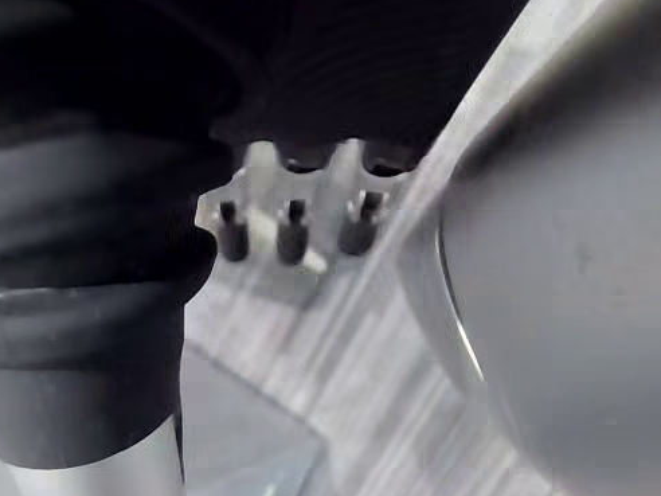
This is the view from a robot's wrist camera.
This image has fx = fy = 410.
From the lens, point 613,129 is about 103 mm away.
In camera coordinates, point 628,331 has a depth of 101 mm.
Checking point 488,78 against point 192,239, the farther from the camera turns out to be point 488,78.
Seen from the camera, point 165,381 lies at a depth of 68 mm.
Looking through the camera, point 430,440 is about 564 mm away.
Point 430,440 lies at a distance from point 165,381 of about 579 mm.
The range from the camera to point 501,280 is 134 mm.
